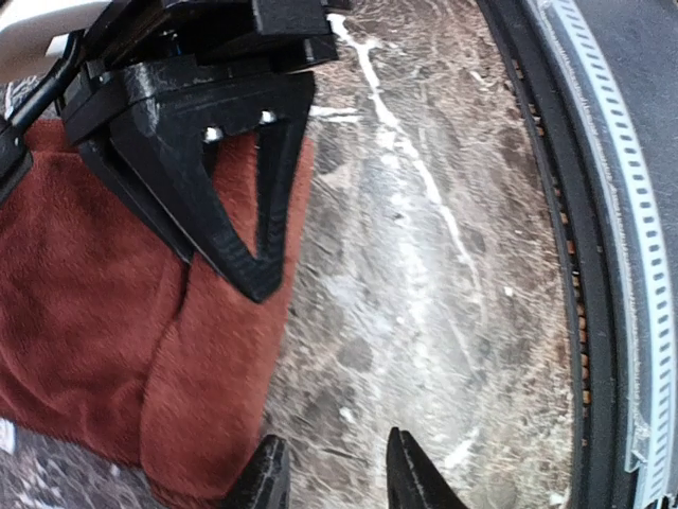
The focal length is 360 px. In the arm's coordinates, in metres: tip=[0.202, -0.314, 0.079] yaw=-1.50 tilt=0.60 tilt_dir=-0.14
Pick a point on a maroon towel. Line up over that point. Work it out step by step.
Maroon towel: at (138, 357)
Where the gripper would land: (317, 398)
Offset right in the picture ≈ -0.077 m
Offset up in the picture ≈ 0.019 m
Picture right, in the arm's axes = (cos(yaw), sin(yaw)) = (cos(-1.50), sin(-1.50)) = (0.071, -0.997)
Picture up, in the arm's axes = (-sin(yaw), cos(yaw)) = (0.997, 0.071)
Move = offset right * picture right + offset up * picture up = -0.077 * (0.071, -0.997) + 0.019 * (0.997, 0.071) = (0.013, 0.078) m
New position = tip + move = (0.202, -0.314) + (0.013, 0.078) = (0.215, -0.236) m
Length of the move = sqrt(0.013^2 + 0.078^2) = 0.079 m
Already lined up (within 0.02 m)? 0.079 >= 0.02, so no
